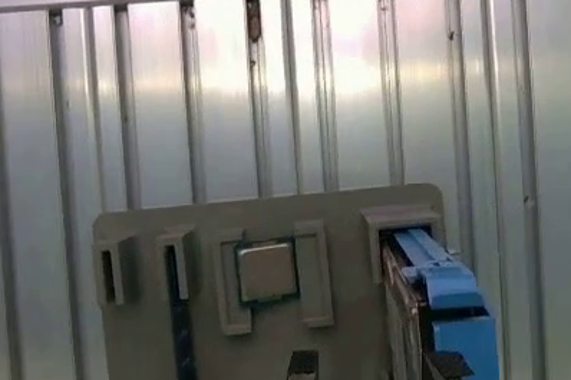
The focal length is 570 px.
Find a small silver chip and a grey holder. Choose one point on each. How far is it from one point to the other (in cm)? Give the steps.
Small silver chip: at (263, 270), depth ~ 32.5 cm
Grey holder: at (154, 234), depth ~ 33.5 cm
Offset in the image plane ~ 6.8 cm
Depth offset = 33.5 - 32.5 = 1.0 cm
Distance = sqrt(offset in the image plane**2 + depth offset**2) = sqrt(6.8**2 + 1.0**2) = 6.9 cm
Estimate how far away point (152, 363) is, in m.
0.34
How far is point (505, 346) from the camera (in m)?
0.34
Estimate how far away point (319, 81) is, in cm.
34.4
